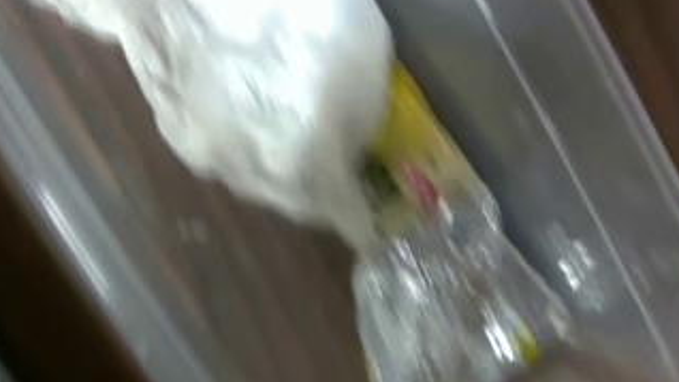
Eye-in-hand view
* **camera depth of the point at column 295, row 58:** 233 millimetres
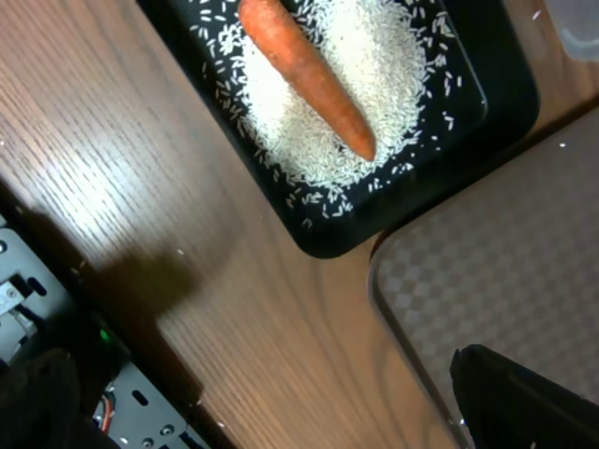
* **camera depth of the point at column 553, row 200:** 344 millimetres
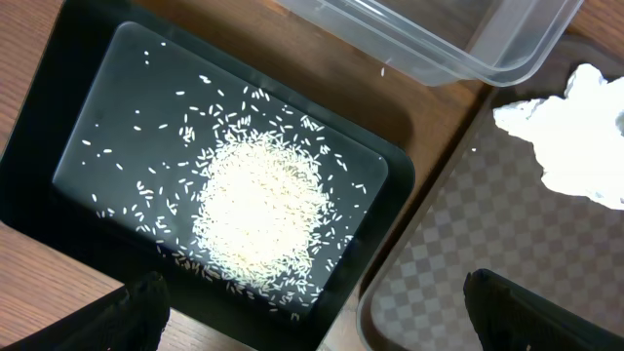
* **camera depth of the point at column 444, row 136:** 259 millimetres
